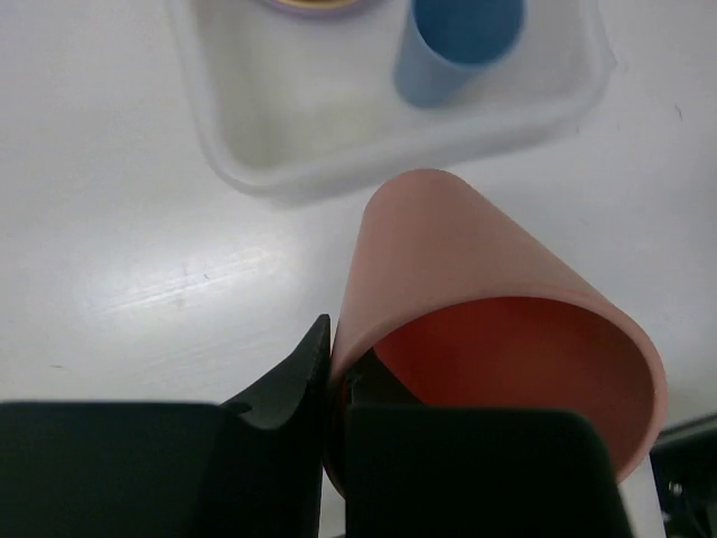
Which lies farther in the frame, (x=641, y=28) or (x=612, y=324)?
(x=641, y=28)

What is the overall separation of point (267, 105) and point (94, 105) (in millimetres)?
161

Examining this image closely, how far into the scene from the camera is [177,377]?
0.43 meters

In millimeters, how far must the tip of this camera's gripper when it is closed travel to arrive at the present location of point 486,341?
66

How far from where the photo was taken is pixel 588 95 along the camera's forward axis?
0.33 metres

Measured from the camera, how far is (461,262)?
109mm

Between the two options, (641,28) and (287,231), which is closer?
(287,231)

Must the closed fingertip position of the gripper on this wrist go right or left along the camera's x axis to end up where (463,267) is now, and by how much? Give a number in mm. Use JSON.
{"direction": "right", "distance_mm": 31}

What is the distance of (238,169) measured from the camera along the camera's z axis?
0.999ft

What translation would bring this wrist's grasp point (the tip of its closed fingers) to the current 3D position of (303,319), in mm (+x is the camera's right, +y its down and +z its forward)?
(-49, 30, 288)

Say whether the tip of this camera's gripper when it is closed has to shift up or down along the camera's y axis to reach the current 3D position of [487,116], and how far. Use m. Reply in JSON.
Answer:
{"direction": "up", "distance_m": 0.131}

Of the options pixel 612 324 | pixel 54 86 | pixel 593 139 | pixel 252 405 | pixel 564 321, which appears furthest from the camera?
pixel 593 139

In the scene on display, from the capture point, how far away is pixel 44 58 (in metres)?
0.41

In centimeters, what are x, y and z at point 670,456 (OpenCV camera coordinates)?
(33.8, 19.9, 47.1)

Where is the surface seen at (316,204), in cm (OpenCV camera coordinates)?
(-4.2, -6.8, 43.5)

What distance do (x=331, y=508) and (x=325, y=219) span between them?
0.38 m

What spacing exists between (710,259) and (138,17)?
64.2 cm

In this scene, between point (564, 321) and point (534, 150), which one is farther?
point (534, 150)

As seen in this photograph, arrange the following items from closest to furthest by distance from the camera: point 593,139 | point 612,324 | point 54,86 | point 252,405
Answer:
1. point 252,405
2. point 612,324
3. point 54,86
4. point 593,139

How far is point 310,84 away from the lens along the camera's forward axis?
42.7cm

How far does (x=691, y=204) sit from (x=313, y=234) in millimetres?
413

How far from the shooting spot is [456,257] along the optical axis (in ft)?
0.38

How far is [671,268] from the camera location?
47.6cm

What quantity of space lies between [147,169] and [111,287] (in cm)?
11.8

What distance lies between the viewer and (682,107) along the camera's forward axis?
1.545 ft

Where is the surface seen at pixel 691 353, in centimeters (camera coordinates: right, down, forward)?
(36.8, 8.9, 48.0)

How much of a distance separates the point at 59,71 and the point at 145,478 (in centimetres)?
50.3
